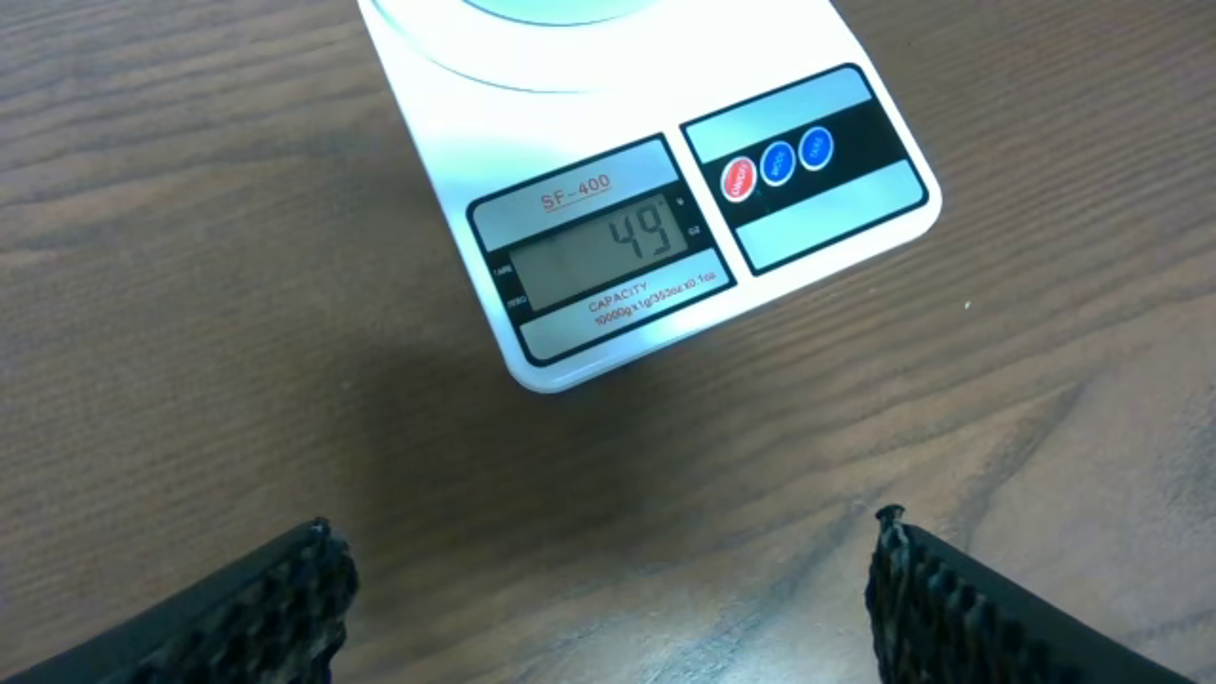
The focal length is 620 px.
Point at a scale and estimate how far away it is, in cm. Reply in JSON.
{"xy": [673, 160], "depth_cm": 19.7}
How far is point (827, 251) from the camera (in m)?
0.20
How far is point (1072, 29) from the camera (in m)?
0.25
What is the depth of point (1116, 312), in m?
0.21
